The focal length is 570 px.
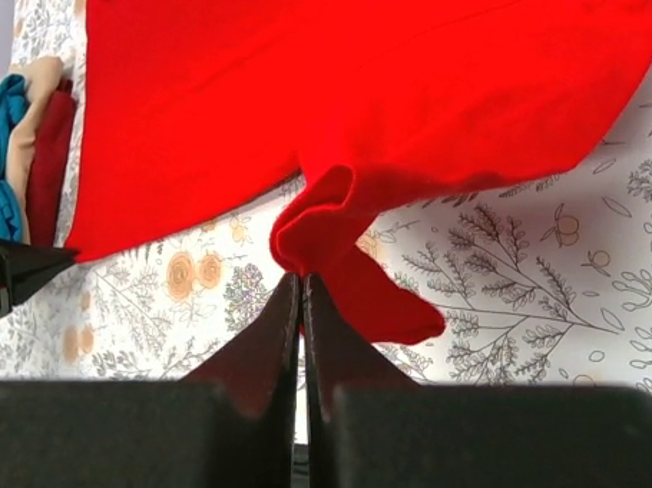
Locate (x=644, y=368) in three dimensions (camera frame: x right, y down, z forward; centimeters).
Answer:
(12.8, 5.0, 23.2)

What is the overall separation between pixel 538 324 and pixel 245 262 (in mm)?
211

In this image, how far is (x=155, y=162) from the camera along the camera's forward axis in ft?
1.618

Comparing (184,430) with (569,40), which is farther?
(569,40)

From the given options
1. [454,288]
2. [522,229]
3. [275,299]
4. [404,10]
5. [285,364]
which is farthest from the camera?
[404,10]

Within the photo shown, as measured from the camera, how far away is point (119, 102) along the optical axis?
21.70 inches

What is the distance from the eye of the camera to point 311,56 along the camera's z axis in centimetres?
37.0

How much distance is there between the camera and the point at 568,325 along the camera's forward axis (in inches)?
9.95

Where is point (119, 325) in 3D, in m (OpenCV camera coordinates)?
(-0.192, 0.076, 0.521)

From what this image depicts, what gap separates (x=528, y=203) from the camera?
26.8cm

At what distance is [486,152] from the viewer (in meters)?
0.241

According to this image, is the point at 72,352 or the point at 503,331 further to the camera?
the point at 72,352

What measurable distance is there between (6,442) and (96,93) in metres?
0.627

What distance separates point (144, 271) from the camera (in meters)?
0.498

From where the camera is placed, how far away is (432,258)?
30.1 centimetres

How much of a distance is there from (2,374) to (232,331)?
48.6 centimetres

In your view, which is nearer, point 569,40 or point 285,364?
point 285,364

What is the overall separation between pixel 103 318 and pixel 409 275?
0.355 m

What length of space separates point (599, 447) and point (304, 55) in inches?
14.57

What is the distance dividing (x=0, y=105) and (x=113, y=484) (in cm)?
69.0

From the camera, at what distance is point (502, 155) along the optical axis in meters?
0.238

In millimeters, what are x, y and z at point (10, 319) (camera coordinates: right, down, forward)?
(-409, 99, 717)

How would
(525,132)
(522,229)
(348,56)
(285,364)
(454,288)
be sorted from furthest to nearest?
1. (348,56)
2. (454,288)
3. (522,229)
4. (525,132)
5. (285,364)
